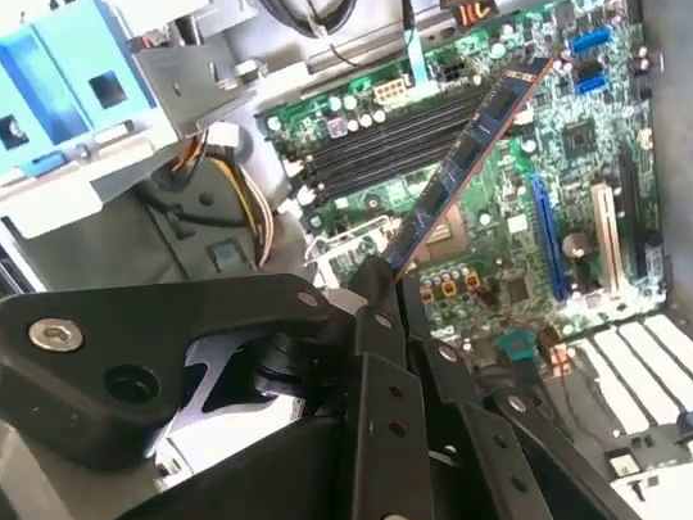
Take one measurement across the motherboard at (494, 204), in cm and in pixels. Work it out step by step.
Actual size ≈ 23.6 cm
Edge pixels: (445, 44), (539, 346)
Size in pixels = √((539 - 445)² + (346 - 44)²) = 316 px
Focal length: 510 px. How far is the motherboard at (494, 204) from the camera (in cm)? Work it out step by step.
Depth = focal length × actual size / size in pixels = 510 × 23.6 / 316 = 38.1 cm
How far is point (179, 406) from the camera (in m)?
0.071
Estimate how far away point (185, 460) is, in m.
0.280
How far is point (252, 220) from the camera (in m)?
0.365
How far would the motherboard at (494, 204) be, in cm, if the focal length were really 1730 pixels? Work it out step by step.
Depth = focal length × actual size / size in pixels = 1730 × 23.6 / 316 = 129.2 cm
